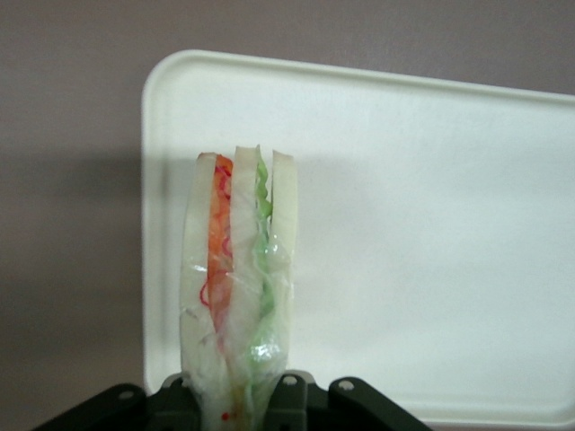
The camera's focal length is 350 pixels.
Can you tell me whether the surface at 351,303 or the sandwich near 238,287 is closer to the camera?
The sandwich near 238,287, by the look of it.
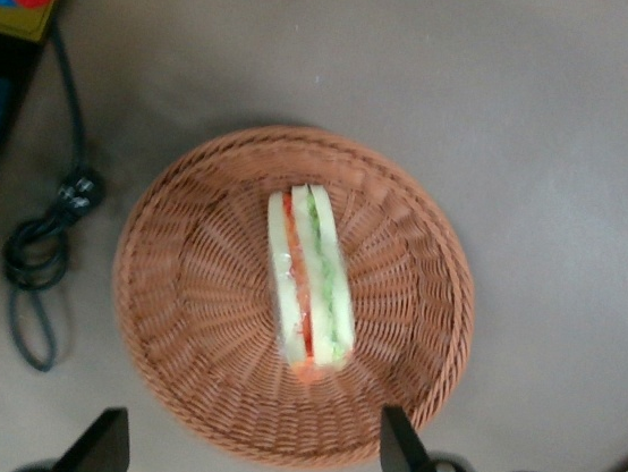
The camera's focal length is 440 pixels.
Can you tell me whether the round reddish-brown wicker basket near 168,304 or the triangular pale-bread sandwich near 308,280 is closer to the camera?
The triangular pale-bread sandwich, by the look of it.
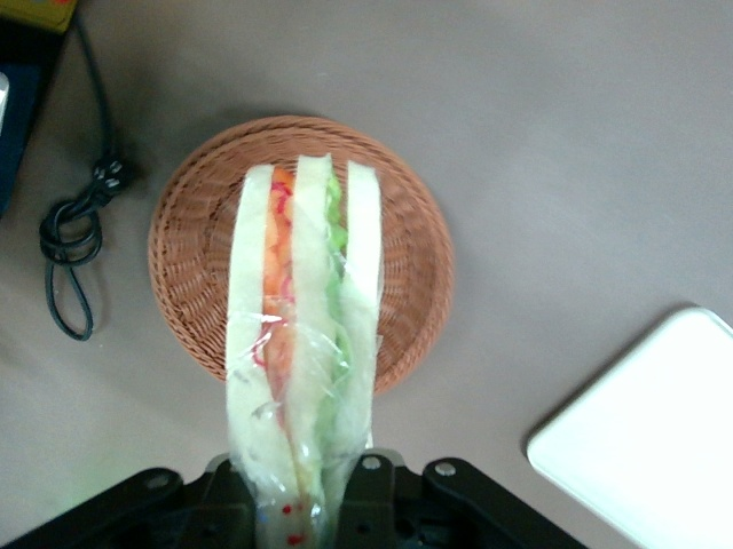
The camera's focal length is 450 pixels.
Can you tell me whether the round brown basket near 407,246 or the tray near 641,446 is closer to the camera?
The round brown basket, by the look of it.
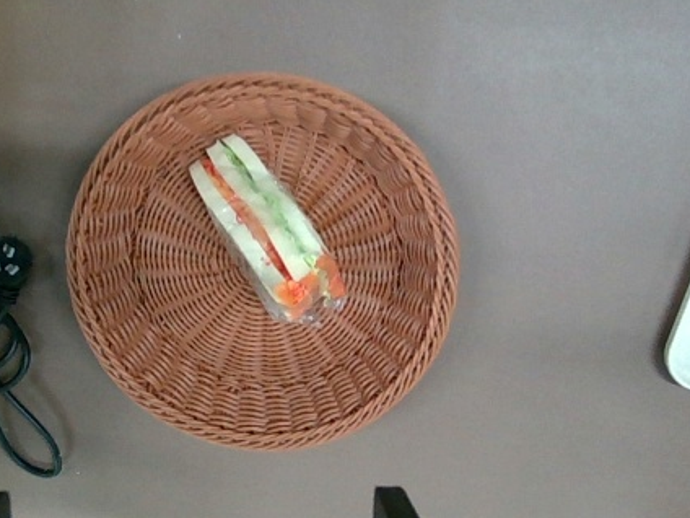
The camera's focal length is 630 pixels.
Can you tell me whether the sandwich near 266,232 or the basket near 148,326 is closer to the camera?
The sandwich, by the look of it.
